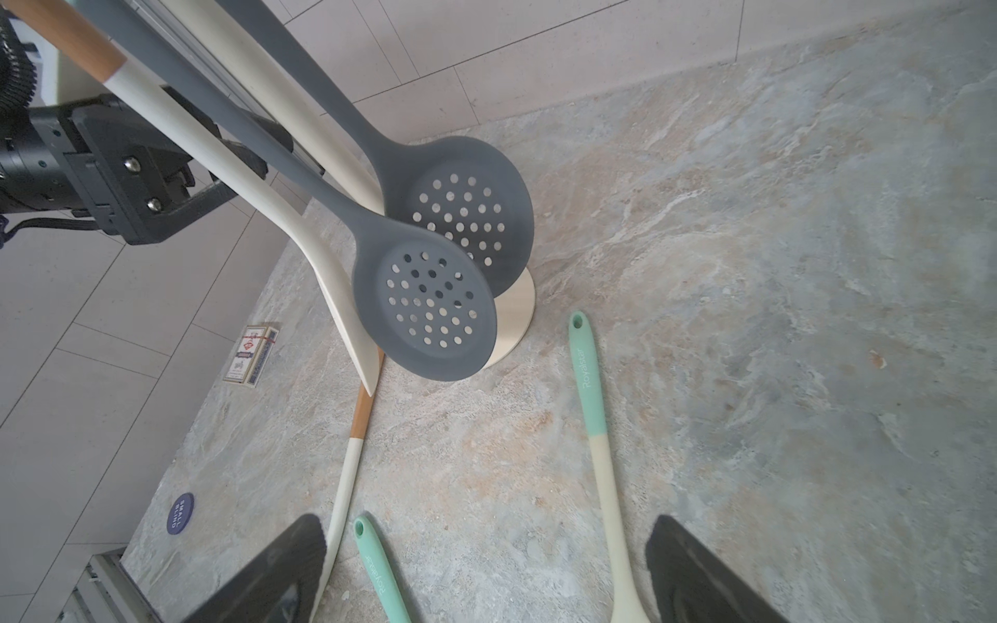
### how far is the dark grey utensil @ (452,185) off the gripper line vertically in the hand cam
Up 64mm.

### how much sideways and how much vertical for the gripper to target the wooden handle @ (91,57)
Left 154mm / up 116mm.

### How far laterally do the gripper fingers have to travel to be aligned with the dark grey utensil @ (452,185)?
Left 23mm.

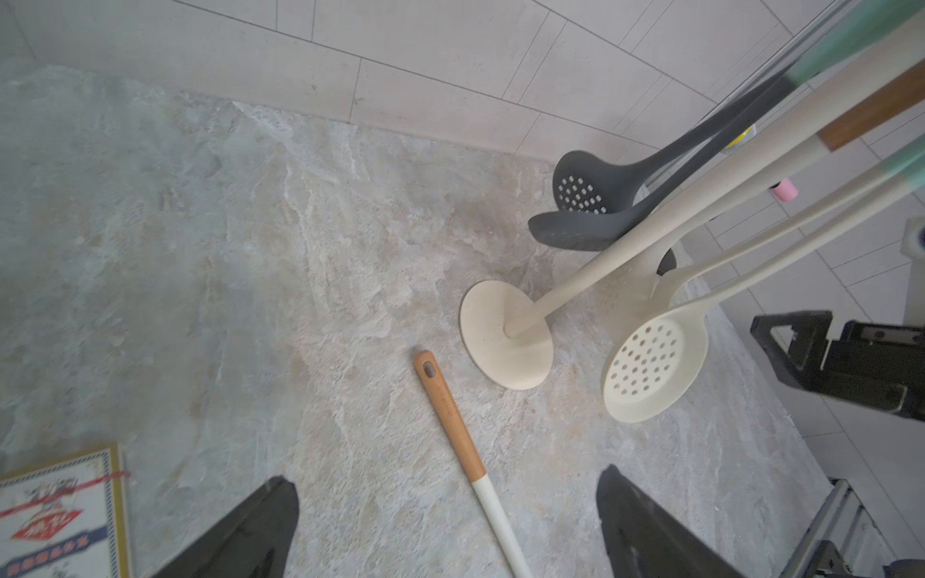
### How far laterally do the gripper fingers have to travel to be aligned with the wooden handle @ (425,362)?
Left 24mm.

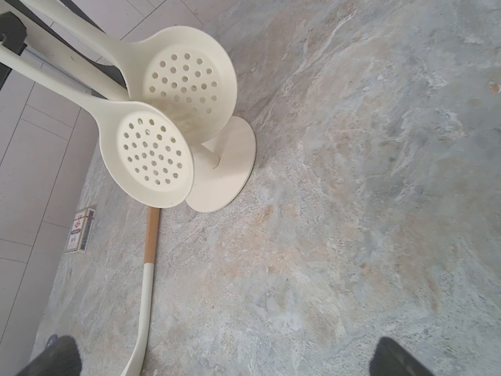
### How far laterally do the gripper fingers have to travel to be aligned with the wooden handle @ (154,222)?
Left 113mm.

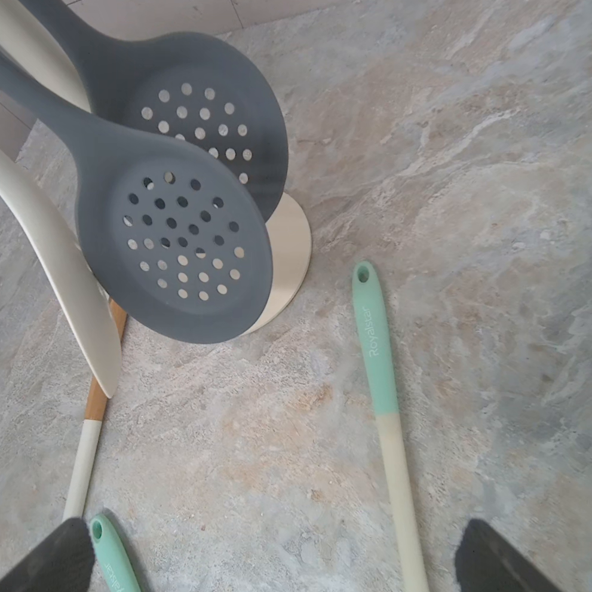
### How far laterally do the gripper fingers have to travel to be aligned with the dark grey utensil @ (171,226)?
Left 50mm.

